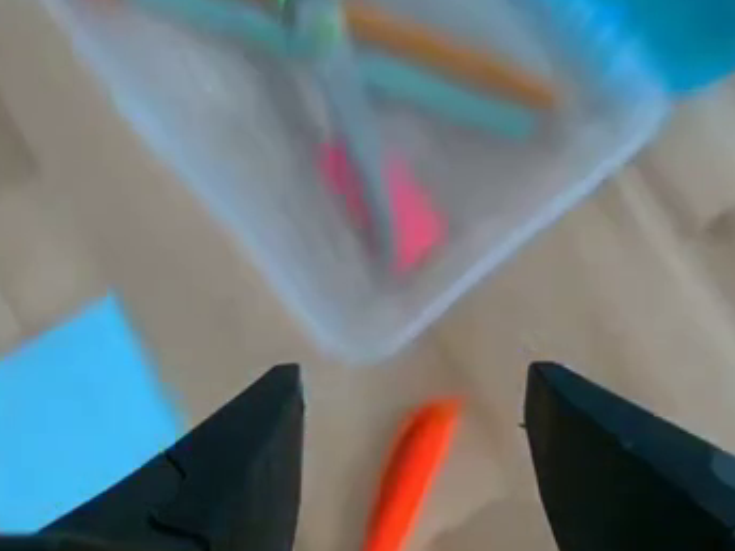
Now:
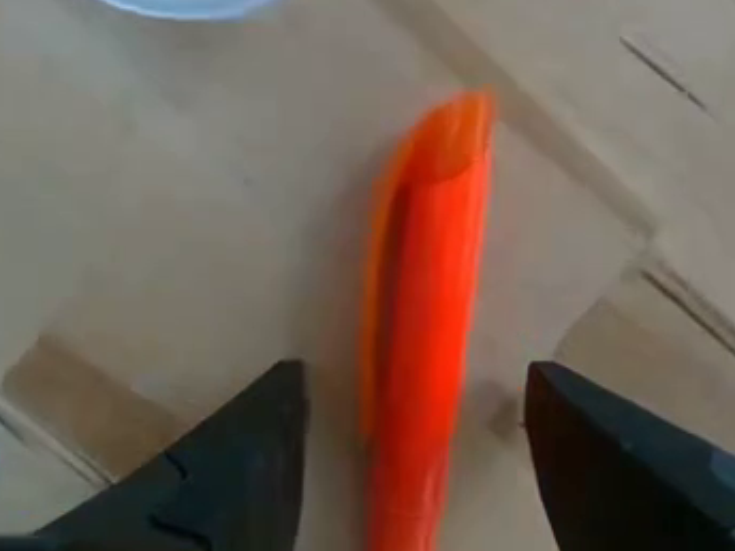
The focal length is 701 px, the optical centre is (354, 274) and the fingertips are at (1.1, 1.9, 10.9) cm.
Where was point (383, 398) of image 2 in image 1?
[371, 532]
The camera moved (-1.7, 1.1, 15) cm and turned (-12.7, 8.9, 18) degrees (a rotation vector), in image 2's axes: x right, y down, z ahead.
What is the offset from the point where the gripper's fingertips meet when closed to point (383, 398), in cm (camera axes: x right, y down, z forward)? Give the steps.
Same point in image 1: (371, 532)
Lens distortion: small
Without the rotation = (371, 532) rotated by (12.7, -8.9, -18) degrees = (317, 368)
Disparity in x = 317 - 383 = -66 px
Pixels from centre = 317 - 354 = -37 px
Depth = (focal length * move right - pixels from centre * move ahead) / disparity = (701 * (-1.7) - (-37) * 15) / (-66) = (-1191.7 - (-555)) / (-66) = -636.7 / (-66) = 9.6 cm
Right of the camera = (x - centre x) * depth / focal length = (383 - 354) * 9.6 / 701 = 0.4 cm
Down from the camera = (y - centre y) * depth / focal length = (398 - 274) * 9.6 / 701 = 1.7 cm
From the fingertips = (right, down, depth) - fingertips = (0.4, 1.7, 9.6) - (1.1, 1.9, 10.9) = (-0.7, -0.2, -1.3) cm
Would the fingertips close on that exact spot? yes
